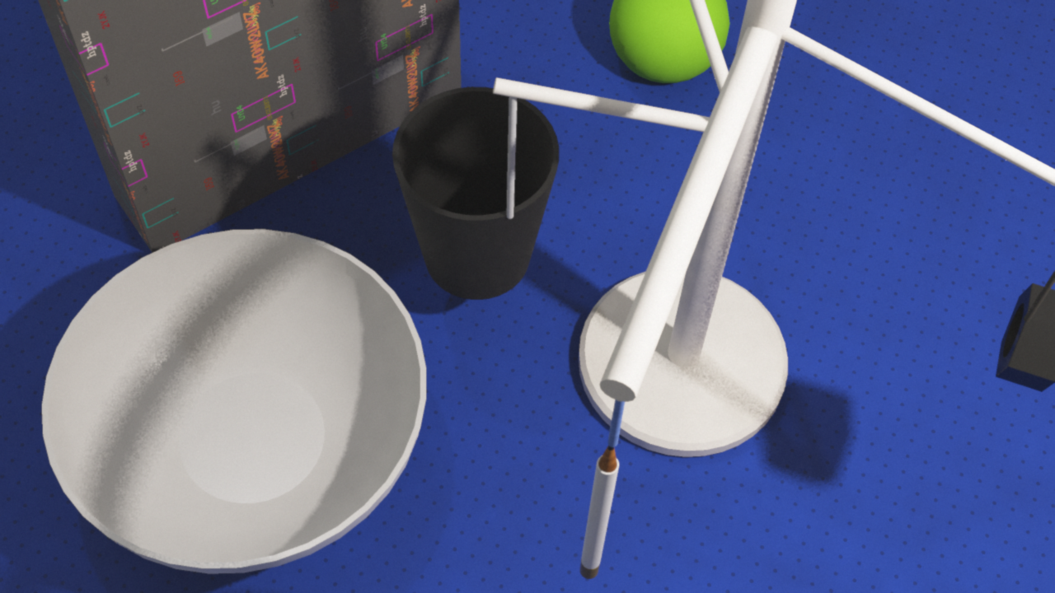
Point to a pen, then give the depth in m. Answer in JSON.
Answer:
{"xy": [599, 512], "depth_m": 0.575}

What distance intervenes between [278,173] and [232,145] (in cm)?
5.2

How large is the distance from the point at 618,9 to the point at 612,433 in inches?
17.24

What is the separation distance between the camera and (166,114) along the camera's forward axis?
2.498 ft

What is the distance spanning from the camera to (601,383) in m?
0.477

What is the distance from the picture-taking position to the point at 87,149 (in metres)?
0.887

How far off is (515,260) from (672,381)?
119mm

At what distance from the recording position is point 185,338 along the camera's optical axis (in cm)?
80.1

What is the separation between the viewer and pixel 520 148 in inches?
29.84

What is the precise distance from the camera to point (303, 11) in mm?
766

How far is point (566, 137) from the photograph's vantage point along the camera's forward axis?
0.901m

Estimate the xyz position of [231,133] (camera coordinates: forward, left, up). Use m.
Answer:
(0.806, 0.169, 0.093)

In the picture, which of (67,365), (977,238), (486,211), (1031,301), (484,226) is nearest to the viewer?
(1031,301)

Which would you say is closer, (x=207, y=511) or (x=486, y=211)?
(x=207, y=511)

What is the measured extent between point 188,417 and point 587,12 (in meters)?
0.385

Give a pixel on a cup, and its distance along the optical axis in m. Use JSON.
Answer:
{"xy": [472, 180], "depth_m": 0.789}

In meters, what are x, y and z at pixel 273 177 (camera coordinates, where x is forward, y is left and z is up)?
(0.861, 0.155, 0.072)

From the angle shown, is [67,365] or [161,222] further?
[161,222]

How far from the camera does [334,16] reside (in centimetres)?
78.5
